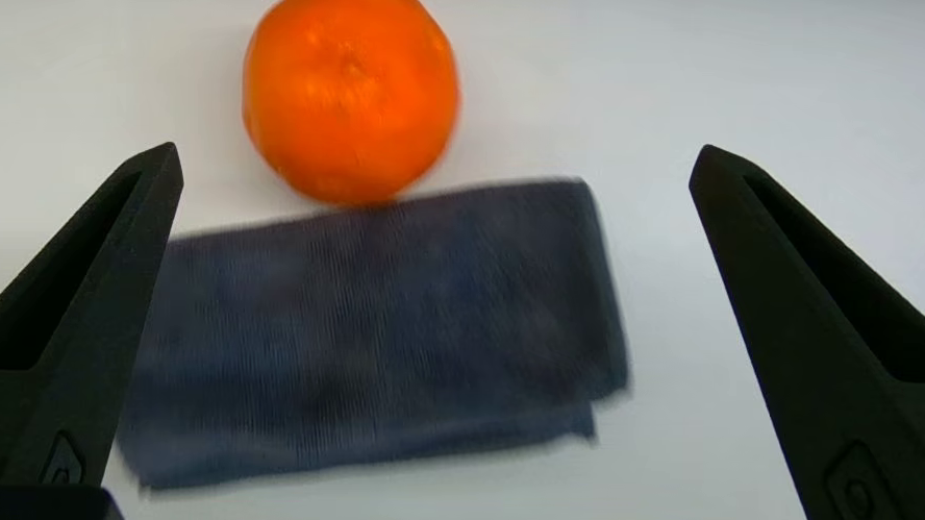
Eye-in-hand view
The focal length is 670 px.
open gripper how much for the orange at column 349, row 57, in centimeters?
About 7.3 cm.
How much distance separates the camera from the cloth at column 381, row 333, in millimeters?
About 245 mm.
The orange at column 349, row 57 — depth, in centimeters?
About 21.1 cm.
